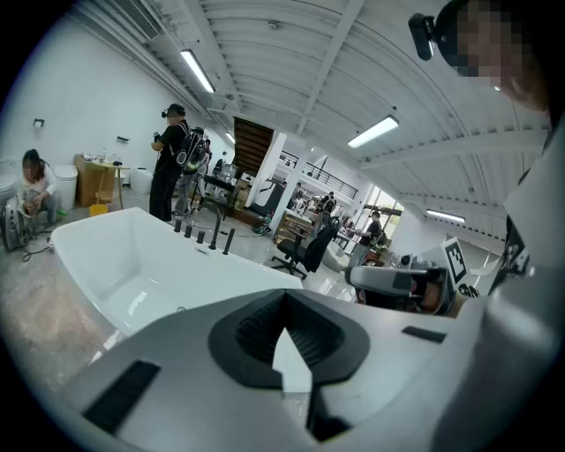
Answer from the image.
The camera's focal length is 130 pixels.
How far off is the surface at x=170, y=310 from whoever took this picture?
0.70 metres
Seen from the camera, which is farther off, the surface at x=191, y=208 or the surface at x=394, y=153?
the surface at x=191, y=208
The surface at x=395, y=176 — depth?
2.47 metres
How far from the camera would you say the surface at x=304, y=116 is?
2.03 metres
